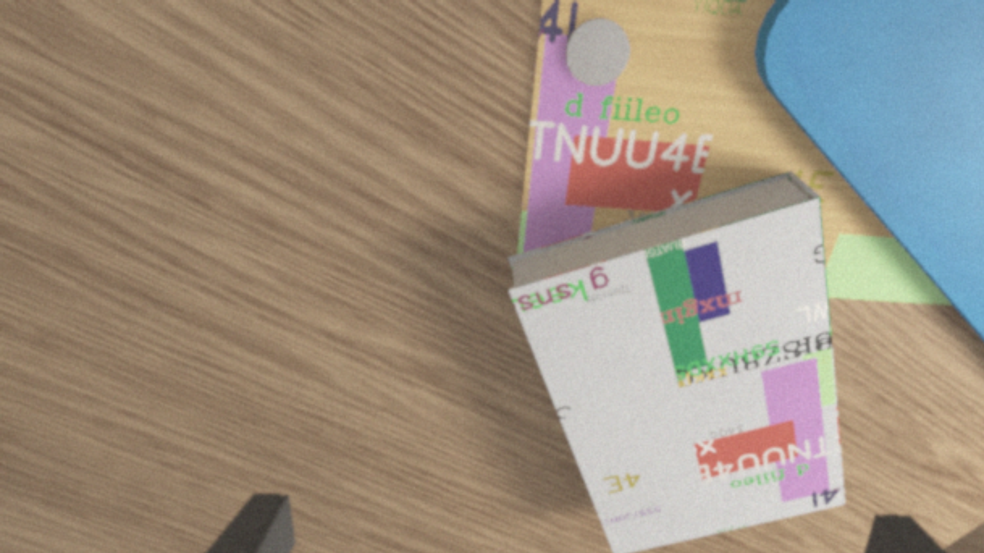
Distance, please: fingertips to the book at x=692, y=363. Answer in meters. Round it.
About 0.17 m straight-line.
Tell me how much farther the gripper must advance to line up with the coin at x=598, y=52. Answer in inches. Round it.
About 6 in.
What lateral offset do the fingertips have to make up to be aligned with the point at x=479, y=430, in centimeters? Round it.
My estimate is 3 cm left.
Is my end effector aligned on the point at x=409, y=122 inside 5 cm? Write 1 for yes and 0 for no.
0
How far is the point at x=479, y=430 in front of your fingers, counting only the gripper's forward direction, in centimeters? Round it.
19 cm forward.
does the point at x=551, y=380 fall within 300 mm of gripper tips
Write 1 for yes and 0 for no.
1
